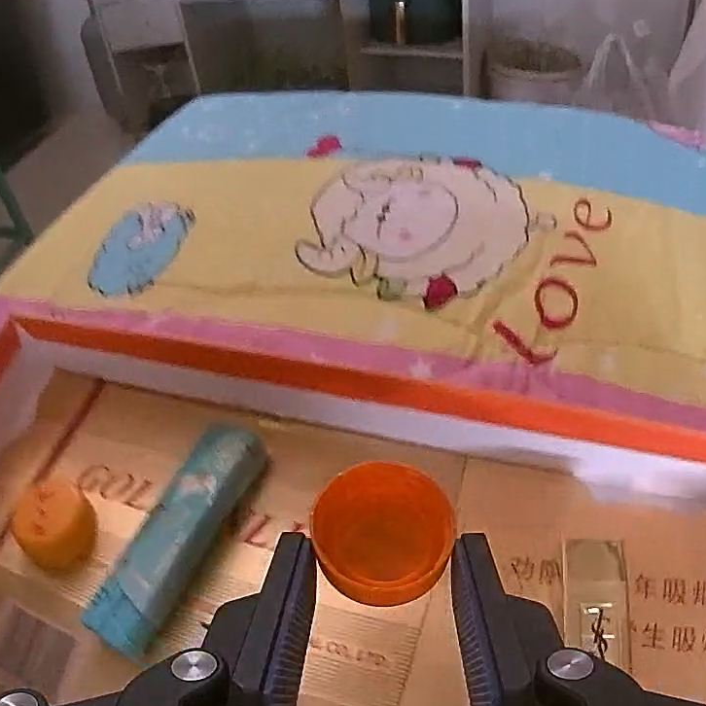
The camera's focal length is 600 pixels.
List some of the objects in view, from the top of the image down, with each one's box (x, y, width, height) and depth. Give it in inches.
- white plastic bag: [574, 33, 83, 89], 40.0 in
- teal tissue packet: [81, 425, 187, 237], 5.9 in
- orange bottle cap: [10, 477, 87, 94], 6.6 in

